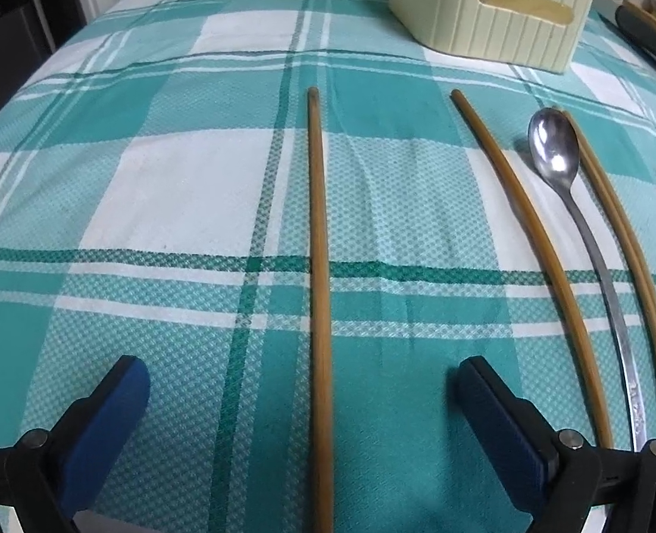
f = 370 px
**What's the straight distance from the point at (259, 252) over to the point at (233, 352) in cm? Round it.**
roughly 4 cm

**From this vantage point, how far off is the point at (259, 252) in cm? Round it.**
roughly 13 cm

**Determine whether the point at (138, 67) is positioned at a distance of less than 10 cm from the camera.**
no

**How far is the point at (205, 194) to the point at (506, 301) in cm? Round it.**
roughly 13 cm

